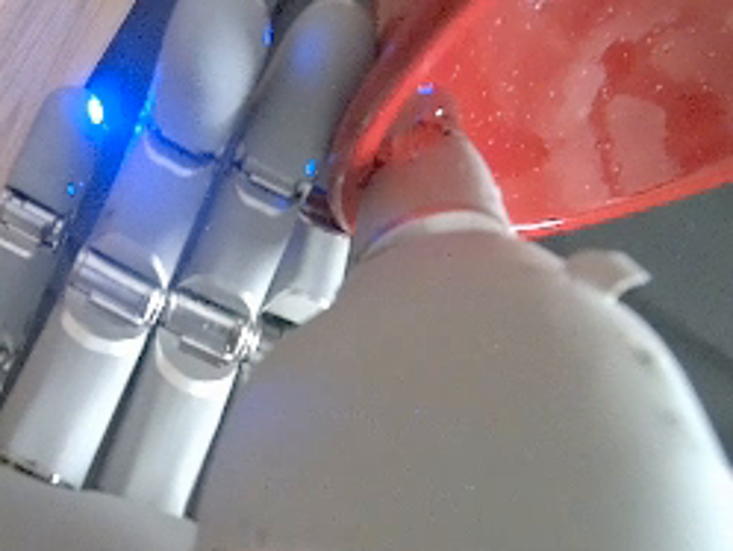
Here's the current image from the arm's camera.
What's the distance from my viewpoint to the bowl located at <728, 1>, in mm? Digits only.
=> 169
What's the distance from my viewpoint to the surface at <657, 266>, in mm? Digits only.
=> 533
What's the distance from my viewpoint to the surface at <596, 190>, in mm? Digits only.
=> 182
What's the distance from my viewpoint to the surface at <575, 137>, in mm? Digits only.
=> 179
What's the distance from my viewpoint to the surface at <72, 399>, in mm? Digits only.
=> 94
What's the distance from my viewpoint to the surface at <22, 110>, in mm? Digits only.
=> 359
